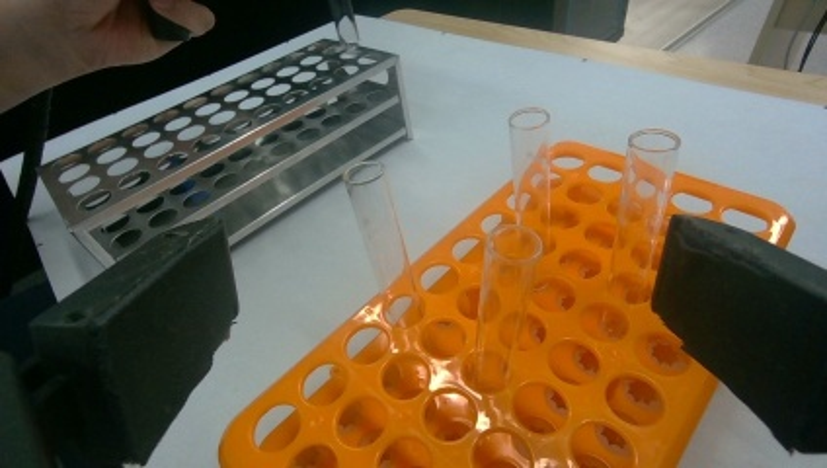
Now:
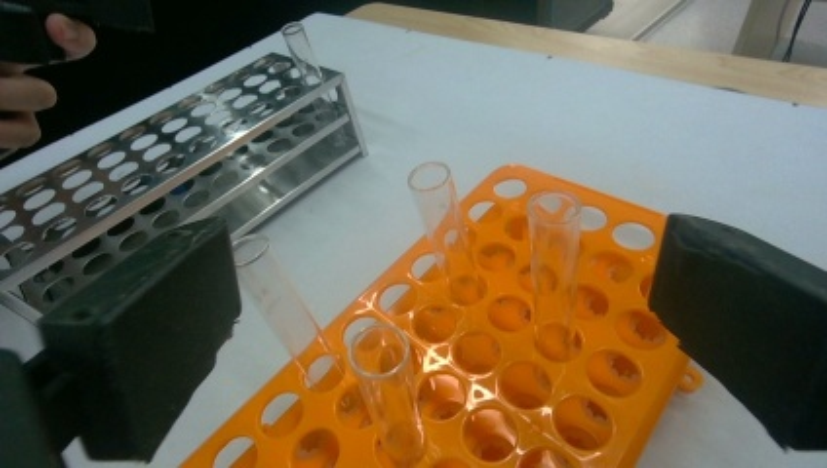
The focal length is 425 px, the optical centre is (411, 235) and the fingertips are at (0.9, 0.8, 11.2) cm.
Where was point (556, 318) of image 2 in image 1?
[629, 269]
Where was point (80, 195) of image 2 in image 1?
[115, 170]
